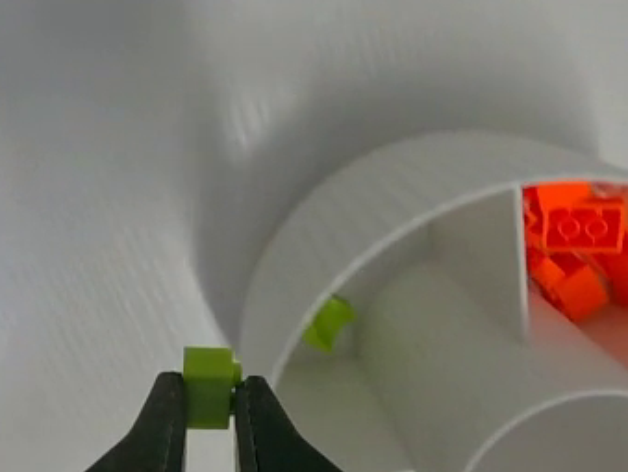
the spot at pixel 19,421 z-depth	27.0 centimetres
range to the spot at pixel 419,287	23.7 centimetres
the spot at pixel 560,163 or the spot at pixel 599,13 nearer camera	The spot at pixel 560,163
